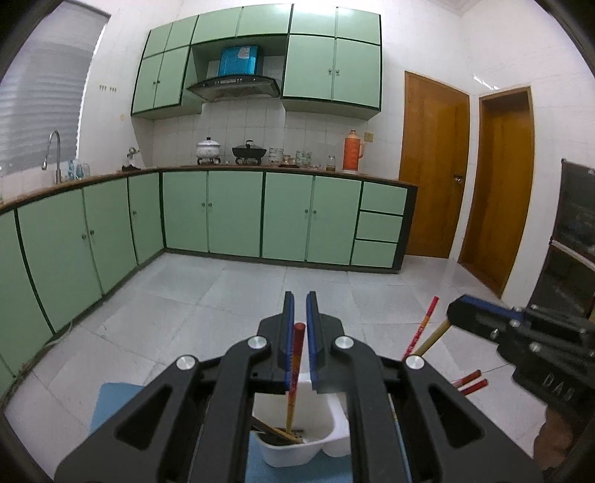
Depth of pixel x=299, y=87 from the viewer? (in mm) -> 1459 millimeters
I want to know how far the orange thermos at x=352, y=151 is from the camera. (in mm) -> 1578 millimeters
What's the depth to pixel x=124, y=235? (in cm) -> 126.1 centimeters
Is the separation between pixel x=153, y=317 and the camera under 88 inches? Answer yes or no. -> yes
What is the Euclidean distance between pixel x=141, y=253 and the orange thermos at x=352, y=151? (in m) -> 1.806 meters
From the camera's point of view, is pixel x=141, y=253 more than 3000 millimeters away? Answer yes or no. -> no
